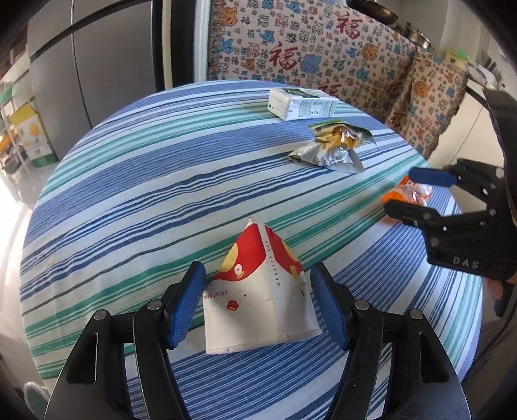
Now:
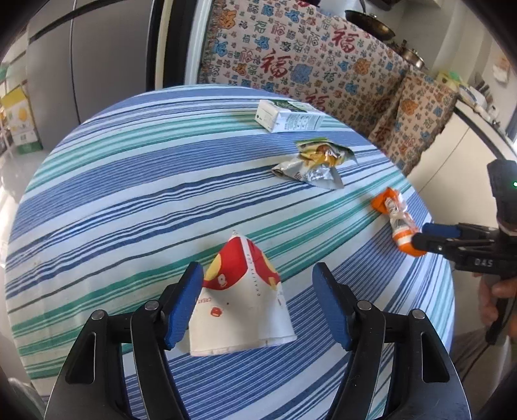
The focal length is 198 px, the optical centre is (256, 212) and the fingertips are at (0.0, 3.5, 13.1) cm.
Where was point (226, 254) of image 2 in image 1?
[243, 242]
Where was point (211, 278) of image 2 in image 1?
[227, 269]
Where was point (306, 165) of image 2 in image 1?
[323, 148]
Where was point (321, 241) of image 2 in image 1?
[343, 228]
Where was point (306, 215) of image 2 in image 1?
[326, 201]
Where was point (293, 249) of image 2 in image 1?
[314, 236]
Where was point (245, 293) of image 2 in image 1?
[264, 283]
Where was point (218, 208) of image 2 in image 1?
[233, 198]
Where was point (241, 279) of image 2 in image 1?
[259, 268]
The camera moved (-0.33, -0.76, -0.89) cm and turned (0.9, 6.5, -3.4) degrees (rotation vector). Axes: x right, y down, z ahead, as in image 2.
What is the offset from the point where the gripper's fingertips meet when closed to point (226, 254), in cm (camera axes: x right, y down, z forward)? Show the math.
Match in image 1: (243, 242)
Lens distortion: small
Without the rotation = (243, 242) rotated by (-0.9, -6.5, 3.4) degrees = (218, 244)
Shift in y = 244 - 254 = -10 px
Pixels from centre = 244 - 212 = 32 px
Depth = (focal length × move down - pixels from centre × move ahead) / shift = (198 × (-0.76) - 32 × (-0.89)) / (-10) = (-150.48 - (-28.48)) / (-10) = -122 / (-10) = 12.2 cm
Right of the camera = (x - centre x) × depth / focal length = (226 - 256) × 12.2 / 198 = -1.8 cm
Down from the camera = (y - centre y) × depth / focal length = (254 - 212) × 12.2 / 198 = 2.6 cm
From the fingertips = (right, down, depth) - fingertips = (-1.8, 2.6, 12.2) - (0.0, 3.5, 13.1) = (-1.8, -0.9, -0.9) cm
Would the fingertips close on that exact spot? maybe
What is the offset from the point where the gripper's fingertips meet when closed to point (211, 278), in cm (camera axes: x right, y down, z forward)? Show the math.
Match in image 1: (227, 269)
Lens distortion: too large to triangulate
Depth by eye ≈ 11.6 cm
Right of the camera ≈ -2.8 cm
Down from the camera ≈ 4.1 cm
From the fingertips = (right, down, depth) - fingertips = (-2.8, 4.1, 11.6) - (0.0, 3.5, 13.1) = (-2.8, 0.6, -1.5) cm
Would the fingertips close on that exact spot? maybe
